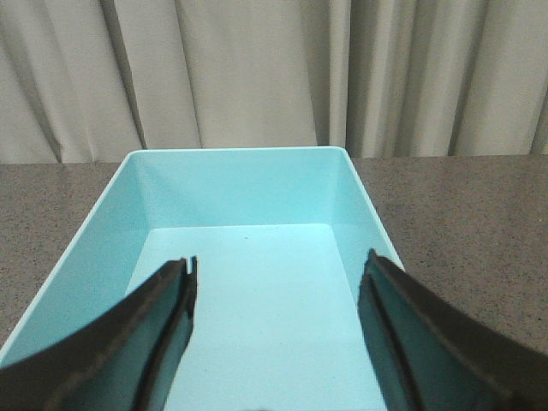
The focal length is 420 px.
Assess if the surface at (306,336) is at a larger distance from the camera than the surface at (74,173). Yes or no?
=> No
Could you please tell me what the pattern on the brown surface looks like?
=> It has a fine, speckled pattern.
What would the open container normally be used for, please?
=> It is normally used for holding or storing things.
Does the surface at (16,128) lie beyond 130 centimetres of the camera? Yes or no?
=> No
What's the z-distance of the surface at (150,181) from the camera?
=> Looking through the camera, the surface at (150,181) is about 48.4 centimetres away.
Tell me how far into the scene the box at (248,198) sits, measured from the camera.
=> The picture puts the box at (248,198) at a depth of 50.0 centimetres.
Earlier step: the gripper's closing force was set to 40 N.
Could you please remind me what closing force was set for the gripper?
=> The closing force was set to 40 N.
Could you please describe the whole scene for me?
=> An empty, light turquoise open container sits on a dark brown speckled surface. Pale curtain-like fabric hangs behind it. Two dark, blurry gripper fingers reach in from the lower left and lower right.
